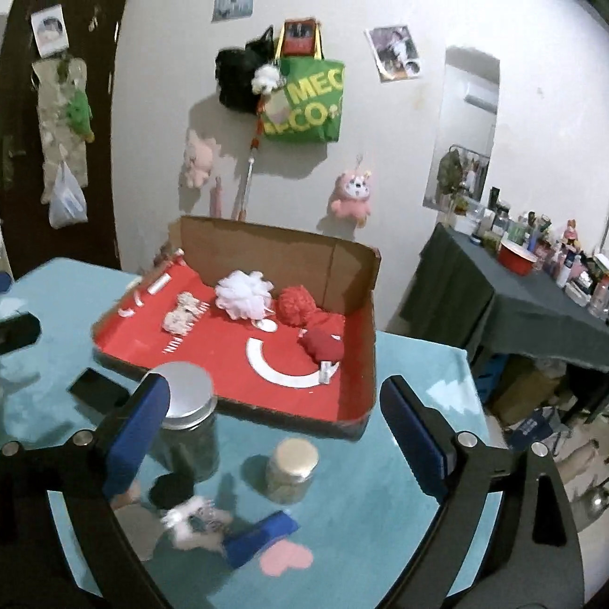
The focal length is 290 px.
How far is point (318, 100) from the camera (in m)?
0.899
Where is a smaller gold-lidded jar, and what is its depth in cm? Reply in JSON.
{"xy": [292, 464], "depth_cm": 20.3}
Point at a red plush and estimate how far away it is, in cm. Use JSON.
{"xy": [318, 343], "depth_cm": 40.8}
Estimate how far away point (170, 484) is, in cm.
21.2
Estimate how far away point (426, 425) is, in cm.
7.2
